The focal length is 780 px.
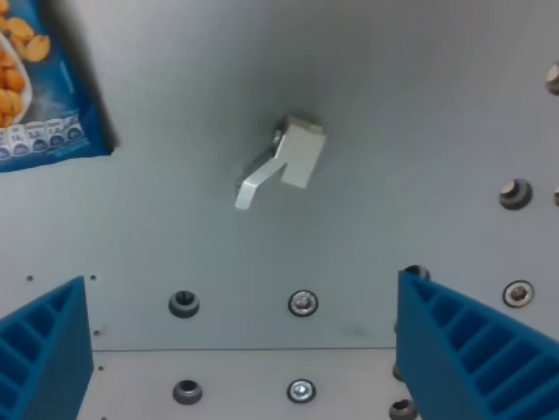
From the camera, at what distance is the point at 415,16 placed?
0.403 meters

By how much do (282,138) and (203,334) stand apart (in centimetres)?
13.1

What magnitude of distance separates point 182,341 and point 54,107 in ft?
0.519

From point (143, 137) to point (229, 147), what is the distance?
0.046 m

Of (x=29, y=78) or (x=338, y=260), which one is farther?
(x=338, y=260)

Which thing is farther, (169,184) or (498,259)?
(498,259)

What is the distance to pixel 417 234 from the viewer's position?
1.457ft

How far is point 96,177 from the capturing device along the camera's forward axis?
0.419m

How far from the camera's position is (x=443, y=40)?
0.409m

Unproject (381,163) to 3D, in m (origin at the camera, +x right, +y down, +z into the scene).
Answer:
(0.055, -0.025, 0.428)

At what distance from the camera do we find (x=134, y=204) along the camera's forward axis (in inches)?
16.77

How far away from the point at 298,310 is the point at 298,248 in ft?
0.128

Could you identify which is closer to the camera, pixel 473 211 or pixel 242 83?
pixel 242 83

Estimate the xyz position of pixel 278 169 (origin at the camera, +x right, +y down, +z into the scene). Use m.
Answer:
(-0.001, -0.021, 0.405)

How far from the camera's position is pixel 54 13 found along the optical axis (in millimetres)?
388

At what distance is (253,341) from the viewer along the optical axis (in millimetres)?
460

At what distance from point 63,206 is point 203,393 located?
142 mm

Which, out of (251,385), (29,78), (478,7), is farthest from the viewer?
(251,385)

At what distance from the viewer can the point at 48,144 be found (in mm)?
385

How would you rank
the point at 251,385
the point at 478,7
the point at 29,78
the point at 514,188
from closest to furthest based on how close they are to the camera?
the point at 29,78
the point at 478,7
the point at 514,188
the point at 251,385

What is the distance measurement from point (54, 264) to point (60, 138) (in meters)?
0.083

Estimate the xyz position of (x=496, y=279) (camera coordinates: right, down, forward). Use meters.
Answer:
(0.124, 0.040, 0.457)

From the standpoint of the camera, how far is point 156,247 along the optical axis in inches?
17.15
